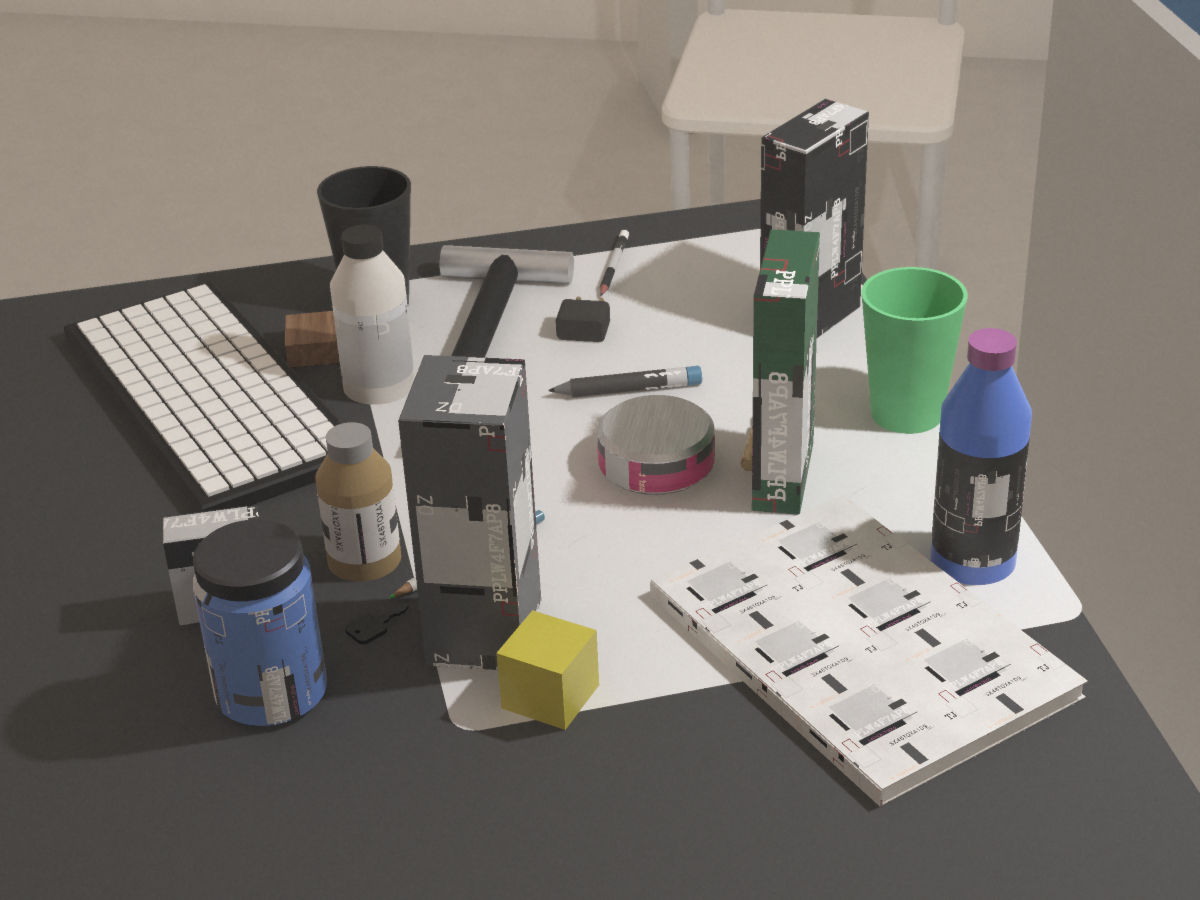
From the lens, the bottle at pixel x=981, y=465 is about one hundred twenty-seven centimetres away.
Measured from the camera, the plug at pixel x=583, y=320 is one hundred fifty-nine centimetres away.
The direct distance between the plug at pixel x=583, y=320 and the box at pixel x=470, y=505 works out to forty-one centimetres.
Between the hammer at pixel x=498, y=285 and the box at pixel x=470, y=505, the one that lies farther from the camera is the hammer.
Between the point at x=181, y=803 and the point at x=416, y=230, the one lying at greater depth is the point at x=416, y=230.
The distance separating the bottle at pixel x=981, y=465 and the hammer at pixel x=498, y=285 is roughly fifty centimetres.
